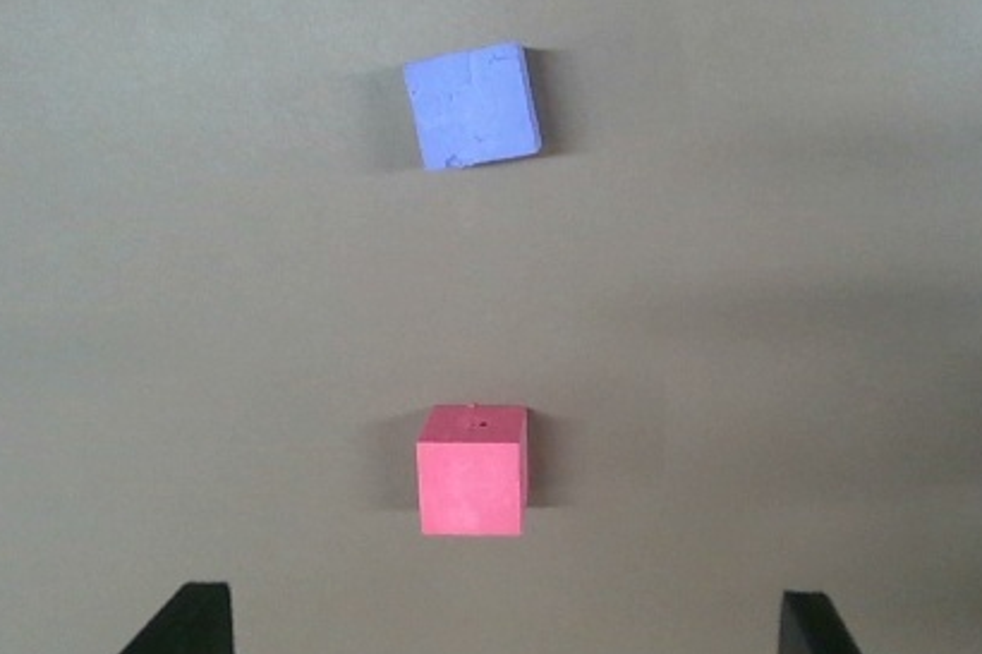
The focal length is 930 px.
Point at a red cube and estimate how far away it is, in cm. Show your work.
Position in the image: (473, 470)
Edges: (471, 406), (471, 535)
Apparent size = 535 - 406 = 129 px
Actual size ≈ 8.0 cm
Depth = focal length × actual size / apparent size = 930 × 8.0 / 129 = 57.7 cm
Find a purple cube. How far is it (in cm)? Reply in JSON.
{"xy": [473, 106], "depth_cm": 49.4}
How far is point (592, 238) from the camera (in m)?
0.57
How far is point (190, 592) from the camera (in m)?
0.15
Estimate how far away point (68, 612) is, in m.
0.63
